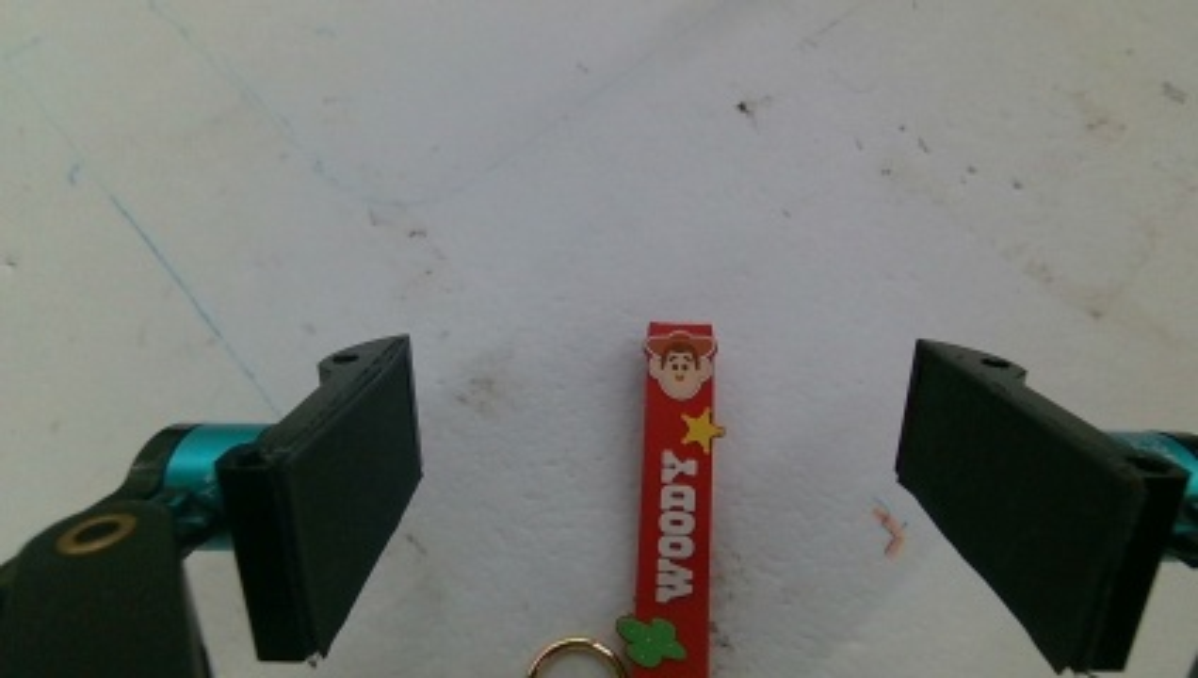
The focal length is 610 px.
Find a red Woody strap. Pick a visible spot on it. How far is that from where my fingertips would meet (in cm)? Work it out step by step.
Where the fingertips would meet: at (655, 373), depth ≈ 11.2 cm
Red Woody strap: at (662, 631), depth ≈ 13.1 cm
Ahead = object depth - fingertip depth = 13.1 - 11.2 = 1.9 cm
Right of the fingertips ≈ 0.4 cm
Down from the fingertips ≈ 5.6 cm
Total distance = √(ahead² + right² + down²) = √(1.9² + 0.4² + 5.6²) = 5.9 cm
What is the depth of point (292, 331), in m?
0.169
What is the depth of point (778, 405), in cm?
15.9
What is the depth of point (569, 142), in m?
0.197
